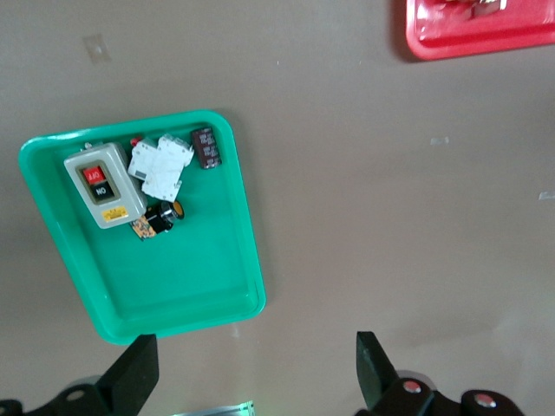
the switch box at 114,199 max extent ... 9.9 centimetres
width of the green tray at 192,277 in scene ... 26.2 centimetres
range the green tray at 192,277 to the red tray at 442,30 ... 50.3 centimetres
distance camera to the green tray at 192,277 ... 53.1 centimetres
the switch box at 114,199 span across ... 6.3 centimetres
estimated depth of the switch box at 114,199 ... 41.6 centimetres
